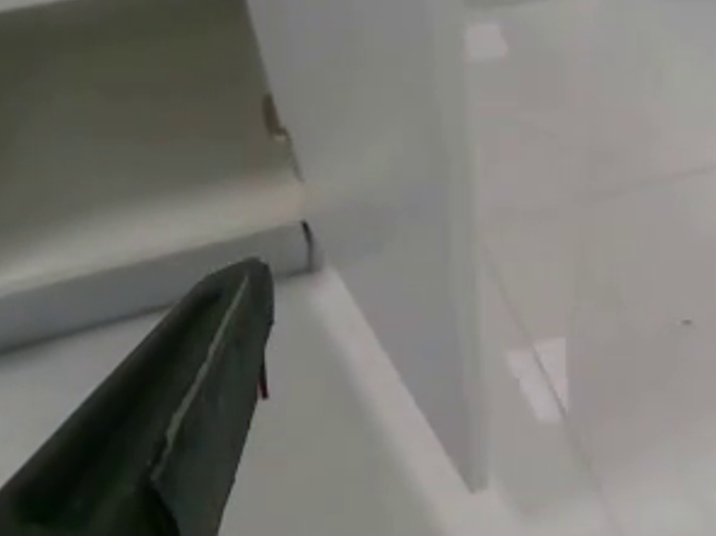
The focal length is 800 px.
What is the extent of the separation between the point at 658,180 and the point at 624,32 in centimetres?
35.7

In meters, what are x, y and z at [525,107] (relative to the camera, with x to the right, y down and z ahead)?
(0.247, -0.233, 1.144)

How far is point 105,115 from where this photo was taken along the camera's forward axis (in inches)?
41.35

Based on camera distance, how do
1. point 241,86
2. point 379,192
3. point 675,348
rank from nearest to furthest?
point 379,192
point 675,348
point 241,86

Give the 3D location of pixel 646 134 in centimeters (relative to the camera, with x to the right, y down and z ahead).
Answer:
(40.3, -18.8, 106.0)

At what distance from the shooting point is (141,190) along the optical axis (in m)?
0.95

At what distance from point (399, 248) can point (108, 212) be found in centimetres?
47.4

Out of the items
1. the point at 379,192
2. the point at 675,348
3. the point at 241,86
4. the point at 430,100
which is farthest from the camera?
the point at 241,86

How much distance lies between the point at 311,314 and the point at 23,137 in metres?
0.41

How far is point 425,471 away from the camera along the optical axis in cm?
77.6

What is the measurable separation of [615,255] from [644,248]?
0.04 metres

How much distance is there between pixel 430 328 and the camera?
22.33 inches

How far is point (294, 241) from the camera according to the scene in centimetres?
97.7

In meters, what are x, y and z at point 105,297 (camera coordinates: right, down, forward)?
(-0.279, 0.036, 0.975)

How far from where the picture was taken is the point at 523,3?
52.60 inches

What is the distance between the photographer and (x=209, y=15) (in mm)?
1174

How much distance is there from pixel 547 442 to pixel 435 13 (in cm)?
53.1

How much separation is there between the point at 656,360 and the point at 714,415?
0.292 feet

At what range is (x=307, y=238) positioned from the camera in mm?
998

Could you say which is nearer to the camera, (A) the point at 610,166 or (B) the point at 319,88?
(B) the point at 319,88

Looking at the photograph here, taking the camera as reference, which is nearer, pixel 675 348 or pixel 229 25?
pixel 675 348

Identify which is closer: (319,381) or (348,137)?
(348,137)

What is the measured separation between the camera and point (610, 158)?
1.04m
